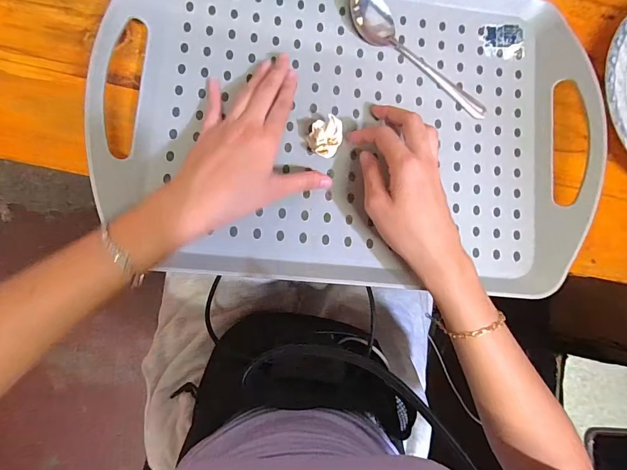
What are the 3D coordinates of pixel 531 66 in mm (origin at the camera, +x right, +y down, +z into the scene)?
(227, -176, 375)

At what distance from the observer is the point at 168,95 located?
0.321 m

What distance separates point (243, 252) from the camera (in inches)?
12.89

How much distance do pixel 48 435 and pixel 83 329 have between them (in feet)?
0.924

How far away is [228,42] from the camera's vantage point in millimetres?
337

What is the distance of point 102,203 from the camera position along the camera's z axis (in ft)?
0.945

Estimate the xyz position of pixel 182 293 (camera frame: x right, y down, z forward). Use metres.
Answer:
(-0.172, 0.076, 0.479)

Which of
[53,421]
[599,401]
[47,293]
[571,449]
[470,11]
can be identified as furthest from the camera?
[53,421]

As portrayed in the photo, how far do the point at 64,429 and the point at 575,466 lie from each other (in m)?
1.201

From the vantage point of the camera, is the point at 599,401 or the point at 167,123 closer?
the point at 167,123

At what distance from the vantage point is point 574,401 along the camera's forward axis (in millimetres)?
518

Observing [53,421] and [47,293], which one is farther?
[53,421]

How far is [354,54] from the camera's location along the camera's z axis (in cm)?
35.4

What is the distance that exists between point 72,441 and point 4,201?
694mm

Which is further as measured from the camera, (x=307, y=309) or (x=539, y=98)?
(x=307, y=309)

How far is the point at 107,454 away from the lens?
1072 mm

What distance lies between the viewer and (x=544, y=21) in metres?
0.367

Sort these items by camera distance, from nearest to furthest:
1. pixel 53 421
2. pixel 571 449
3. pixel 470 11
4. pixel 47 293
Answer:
pixel 47 293, pixel 571 449, pixel 470 11, pixel 53 421

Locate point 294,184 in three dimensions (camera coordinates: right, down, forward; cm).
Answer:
(-1.6, -4.3, 30.5)

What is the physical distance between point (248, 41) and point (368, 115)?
0.444ft

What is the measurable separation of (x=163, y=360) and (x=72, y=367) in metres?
0.768

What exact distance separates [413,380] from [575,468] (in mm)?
211

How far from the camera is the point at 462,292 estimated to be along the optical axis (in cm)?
28.9
